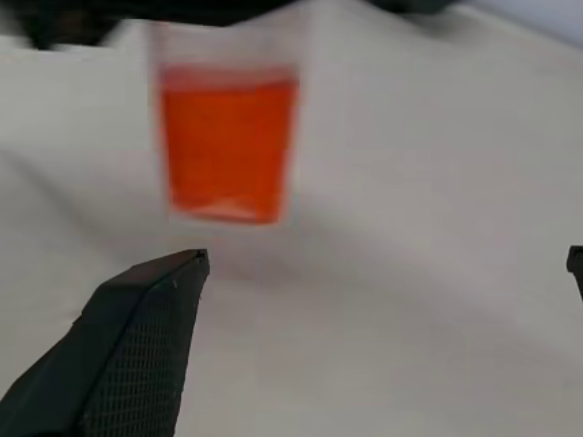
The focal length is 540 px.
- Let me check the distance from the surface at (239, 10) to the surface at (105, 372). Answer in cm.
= 13.0
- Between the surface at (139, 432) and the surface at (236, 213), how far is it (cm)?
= 16.5
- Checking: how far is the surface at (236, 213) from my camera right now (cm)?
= 23.3
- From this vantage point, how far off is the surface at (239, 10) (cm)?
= 16.5
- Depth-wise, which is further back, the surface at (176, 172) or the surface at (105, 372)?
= surface at (176, 172)
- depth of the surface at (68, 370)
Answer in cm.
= 6.5
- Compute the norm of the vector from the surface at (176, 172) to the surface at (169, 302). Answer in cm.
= 14.2
